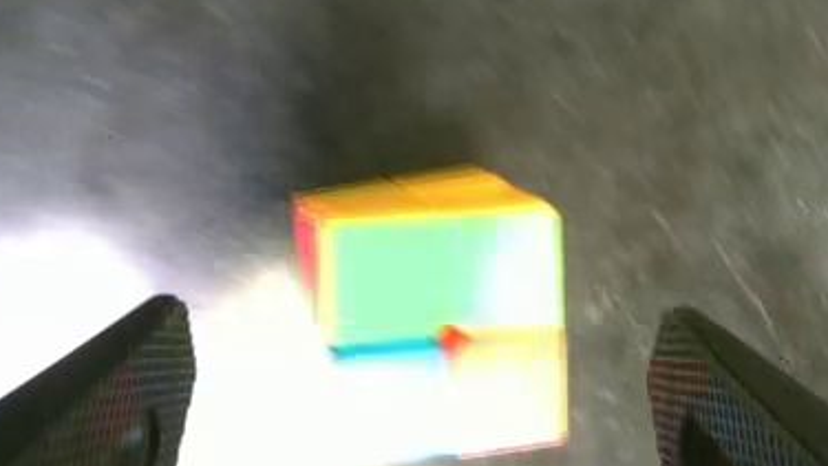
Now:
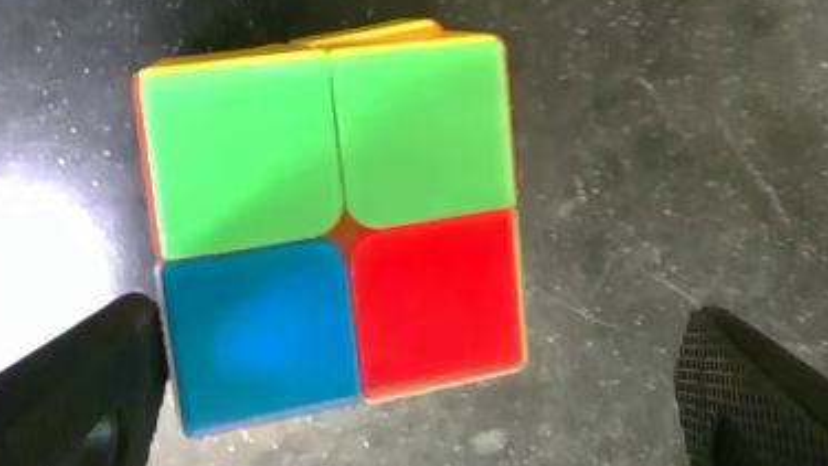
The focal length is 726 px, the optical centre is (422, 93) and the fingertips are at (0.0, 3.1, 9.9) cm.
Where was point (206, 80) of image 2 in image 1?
[368, 226]
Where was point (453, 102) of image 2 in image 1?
[520, 245]
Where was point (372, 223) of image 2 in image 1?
[464, 324]
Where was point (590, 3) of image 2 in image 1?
[614, 154]
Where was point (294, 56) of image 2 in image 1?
[423, 213]
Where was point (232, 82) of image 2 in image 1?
[384, 228]
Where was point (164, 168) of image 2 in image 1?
[337, 283]
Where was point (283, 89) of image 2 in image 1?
[414, 234]
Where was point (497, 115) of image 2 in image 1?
[555, 261]
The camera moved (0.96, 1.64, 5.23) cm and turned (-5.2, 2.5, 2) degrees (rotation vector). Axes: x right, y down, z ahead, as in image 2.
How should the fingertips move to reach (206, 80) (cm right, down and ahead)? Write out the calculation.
In image 1: (368, 226)
Lens distortion: small
With the camera's turn undone = (368, 226) rotated by (5.2, -2.5, -2) degrees = (340, 162)
Parallax in x = 340 − 206 = 134 px
Pixels from centre = 340 − 422 = -82 px
Depth = (focal length × move right − pixels from centre × move ahead) / parallax = (726 × 0.96 − (-82) × 5.23) / 134 = (696.96 − (-428.86)) / 134 = 1125.82 / 134 = 8.4 cm
Right of the camera = (x − centre x) × depth / focal length = (206 − 422) × 8.4 / 726 = -2.5 cm
Down from the camera = (y − centre y) × depth / focal length = (80 − 93) × 8.4 / 726 = -0.2 cm
Offset = (right, down, depth) − fingertips = (-2.5, -0.2, 8.4) − (0.0, 3.1, 9.9) = (-2.5, -3.3, -1.5) cm
Between the fingers? no
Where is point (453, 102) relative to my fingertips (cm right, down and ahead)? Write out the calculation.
In image 1: (520, 245)
Lens distortion: small
With the camera's turn undone = (520, 245) rotated by (5.2, -2.5, -2) degrees = (491, 174)
Parallax in y = 174 − 102 = 72 px
Pixels from centre = 174 − 93 = 81 px
Depth = (focal length × move down − pixels from centre × move ahead) / parallax = (726 × 1.64 − 81 × 5.23) / 72 = (1190.64 − 423.63) / 72 = 767.01 / 72 = 10.7 cm
Right of the camera = (x − centre x) × depth / focal length = (453 − 422) × 10.7 / 726 = 0.5 cm
Down from the camera = (y − centre y) × depth / focal length = (102 − 93) × 10.7 / 726 = 0.1 cm
Offset = (right, down, depth) − fingertips = (0.5, 0.1, 10.7) − (0.0, 3.1, 9.9) = (0.5, -3.0, 0.8) cm
Between the fingers? no
